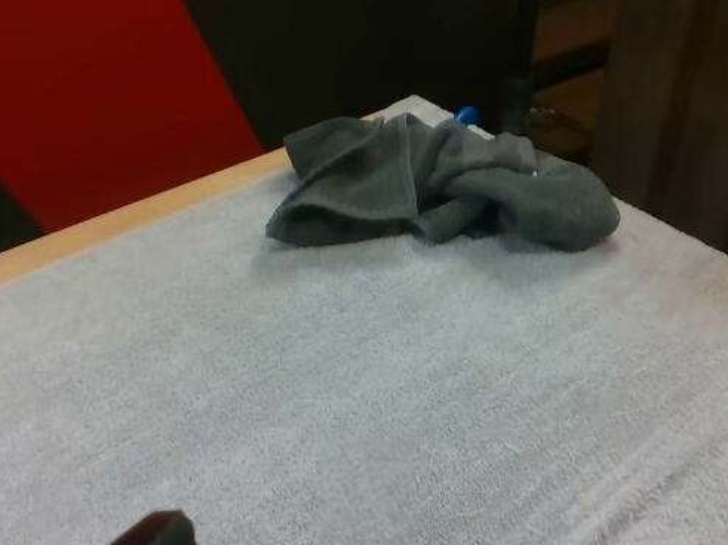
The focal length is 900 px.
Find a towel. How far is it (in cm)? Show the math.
Location: (375, 178)
Opposite edges: (298, 178), (603, 185)
Span in the image = √((603 - 298)² + (185 - 178)²) = 305 px
True span ≈ 25.7 cm
Distance from the camera = focal length × true span / span in the image = 900 × 25.7 / 305 = 75.8 cm
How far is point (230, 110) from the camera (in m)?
1.16
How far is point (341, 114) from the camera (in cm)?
129.3
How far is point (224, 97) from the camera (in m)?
1.14
